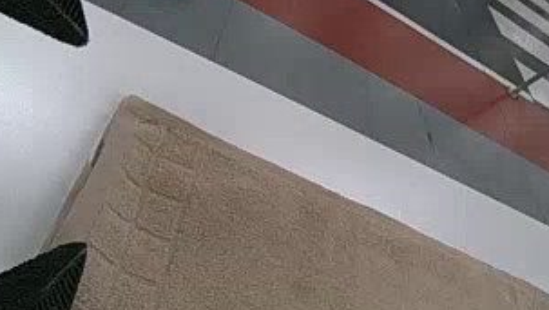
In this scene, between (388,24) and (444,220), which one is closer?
(444,220)

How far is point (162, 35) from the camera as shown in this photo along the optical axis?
60.42 inches

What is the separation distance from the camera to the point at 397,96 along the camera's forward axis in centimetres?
221.2

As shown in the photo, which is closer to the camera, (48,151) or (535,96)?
(48,151)

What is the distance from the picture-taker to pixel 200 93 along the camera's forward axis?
1.141ft

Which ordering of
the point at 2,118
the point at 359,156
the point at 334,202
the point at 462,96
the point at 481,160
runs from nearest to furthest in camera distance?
the point at 2,118 < the point at 334,202 < the point at 359,156 < the point at 481,160 < the point at 462,96

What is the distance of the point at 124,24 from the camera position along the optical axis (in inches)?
13.48

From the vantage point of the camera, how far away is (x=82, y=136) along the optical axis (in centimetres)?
26.7

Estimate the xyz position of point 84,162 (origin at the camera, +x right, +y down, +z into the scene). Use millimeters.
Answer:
(-130, 5, 259)

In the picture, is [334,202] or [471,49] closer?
[334,202]

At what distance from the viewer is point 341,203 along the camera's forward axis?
1.202 ft

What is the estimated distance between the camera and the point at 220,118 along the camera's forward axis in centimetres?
34.3

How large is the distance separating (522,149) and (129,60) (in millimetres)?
2885

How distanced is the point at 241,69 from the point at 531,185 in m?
1.907

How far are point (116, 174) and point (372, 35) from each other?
8.012 feet

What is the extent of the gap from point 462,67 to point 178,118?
9.894 ft

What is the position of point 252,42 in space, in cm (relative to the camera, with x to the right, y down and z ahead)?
(-10.3, -52.4, 181.3)

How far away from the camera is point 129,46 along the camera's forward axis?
0.333m

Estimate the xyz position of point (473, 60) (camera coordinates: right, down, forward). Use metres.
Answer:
(1.523, -0.726, 3.107)

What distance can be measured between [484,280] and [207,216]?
30.1 centimetres

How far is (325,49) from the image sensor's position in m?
2.099

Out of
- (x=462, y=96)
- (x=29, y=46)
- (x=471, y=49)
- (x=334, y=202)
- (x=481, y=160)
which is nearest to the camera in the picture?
(x=29, y=46)

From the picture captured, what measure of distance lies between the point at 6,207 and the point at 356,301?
255 millimetres
